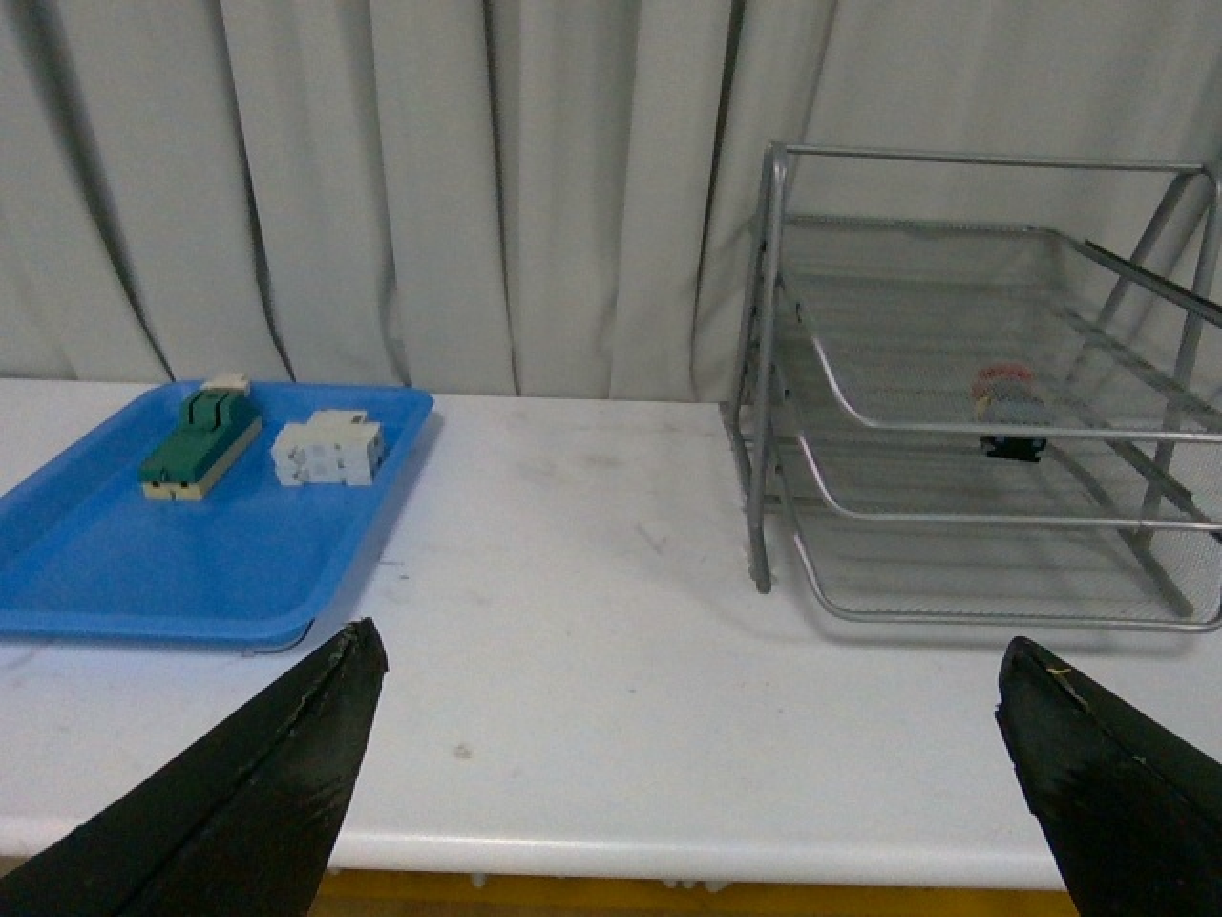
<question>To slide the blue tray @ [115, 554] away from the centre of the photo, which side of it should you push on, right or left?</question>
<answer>right</answer>
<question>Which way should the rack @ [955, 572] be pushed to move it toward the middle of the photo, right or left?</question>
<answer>left</answer>
